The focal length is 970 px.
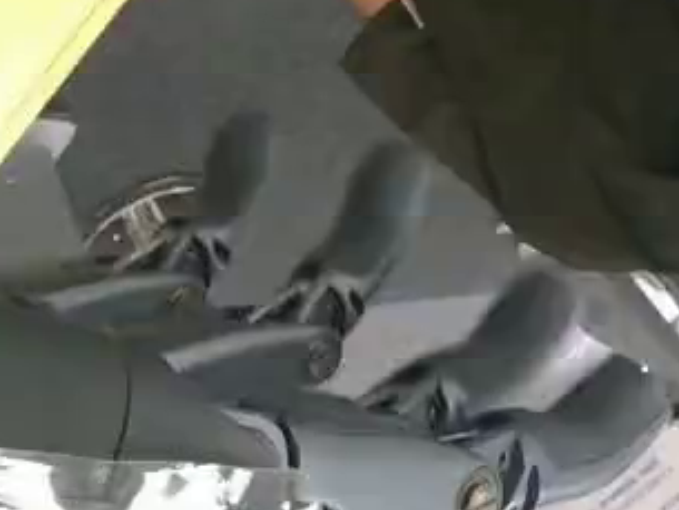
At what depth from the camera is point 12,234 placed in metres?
1.70

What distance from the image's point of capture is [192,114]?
7.039 feet

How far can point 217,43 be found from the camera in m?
2.00

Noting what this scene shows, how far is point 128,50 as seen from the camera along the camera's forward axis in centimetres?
187.6

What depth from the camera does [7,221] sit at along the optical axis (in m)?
1.72

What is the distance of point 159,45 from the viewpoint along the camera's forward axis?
1910 mm

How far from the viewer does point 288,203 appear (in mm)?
2709

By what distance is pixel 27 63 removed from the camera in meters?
0.61
